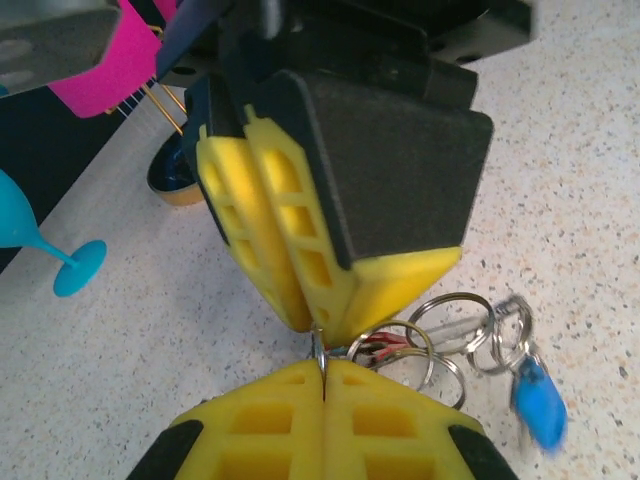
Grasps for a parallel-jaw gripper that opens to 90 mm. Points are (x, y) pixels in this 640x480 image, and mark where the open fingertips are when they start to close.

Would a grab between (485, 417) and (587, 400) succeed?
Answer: Yes

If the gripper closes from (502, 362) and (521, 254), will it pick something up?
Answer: No

